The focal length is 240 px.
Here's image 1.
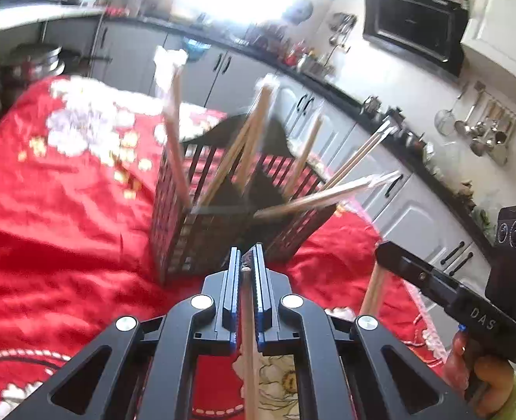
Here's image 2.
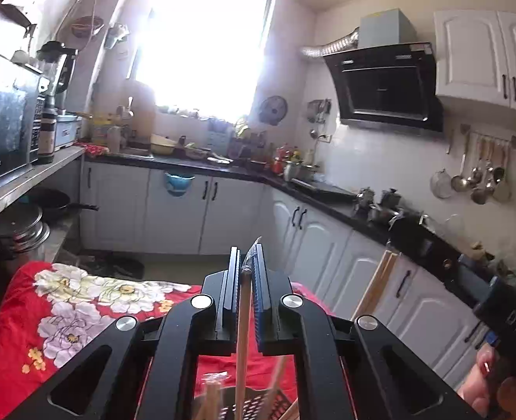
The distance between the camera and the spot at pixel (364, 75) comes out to 132.8 cm.
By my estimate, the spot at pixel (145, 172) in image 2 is 131.3 cm from the camera.
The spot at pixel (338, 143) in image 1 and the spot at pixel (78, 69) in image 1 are 140.7 cm apart.
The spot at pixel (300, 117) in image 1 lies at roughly 137.9 cm from the camera.
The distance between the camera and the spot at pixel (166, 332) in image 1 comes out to 6.2 cm.
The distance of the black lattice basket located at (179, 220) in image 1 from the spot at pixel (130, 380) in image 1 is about 12.3 cm.
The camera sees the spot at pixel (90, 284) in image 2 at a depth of 42.9 cm.
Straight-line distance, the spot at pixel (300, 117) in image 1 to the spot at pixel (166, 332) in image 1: 147.4 cm.
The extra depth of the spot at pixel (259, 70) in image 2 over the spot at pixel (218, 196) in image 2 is 38.1 cm.
